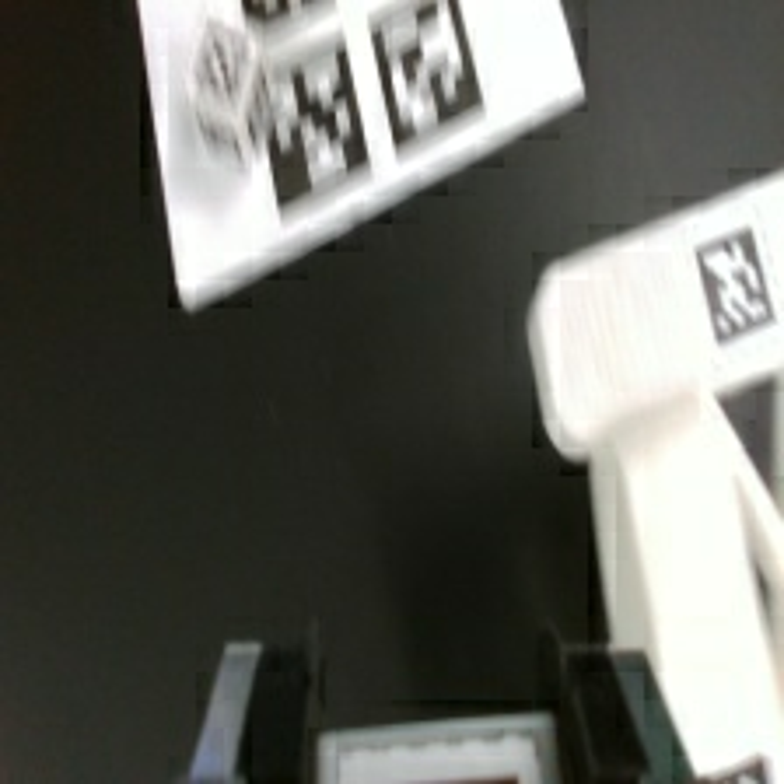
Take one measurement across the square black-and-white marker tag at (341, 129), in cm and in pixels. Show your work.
Physical size: about 21.5 cm
Endpoints: (159, 155), (582, 97)
Size in the image = sqrt((582 - 159)^2 + (155 - 97)^2) = 427 px
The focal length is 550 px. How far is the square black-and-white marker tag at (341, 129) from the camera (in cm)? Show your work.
Depth = focal length * physical size / size in the image = 550 * 21.5 / 427 = 27.7 cm
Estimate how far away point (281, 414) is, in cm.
25.9
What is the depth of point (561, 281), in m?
0.177
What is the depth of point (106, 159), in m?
0.279
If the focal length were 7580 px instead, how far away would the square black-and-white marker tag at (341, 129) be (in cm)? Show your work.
Depth = focal length * physical size / size in the image = 7580 * 21.5 / 427 = 381.7 cm
